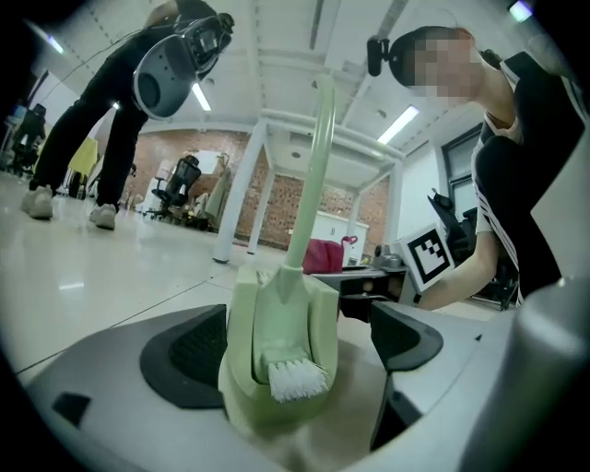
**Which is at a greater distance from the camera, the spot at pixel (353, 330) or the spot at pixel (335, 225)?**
spot at pixel (335, 225)

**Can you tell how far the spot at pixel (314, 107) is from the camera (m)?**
2.17

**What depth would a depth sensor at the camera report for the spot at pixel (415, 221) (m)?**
2.26

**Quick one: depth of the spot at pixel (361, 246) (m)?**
2.44

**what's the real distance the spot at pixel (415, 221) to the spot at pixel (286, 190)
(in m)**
2.66

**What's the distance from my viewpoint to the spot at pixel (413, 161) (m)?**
2.39

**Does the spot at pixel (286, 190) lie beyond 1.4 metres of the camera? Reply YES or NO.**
YES

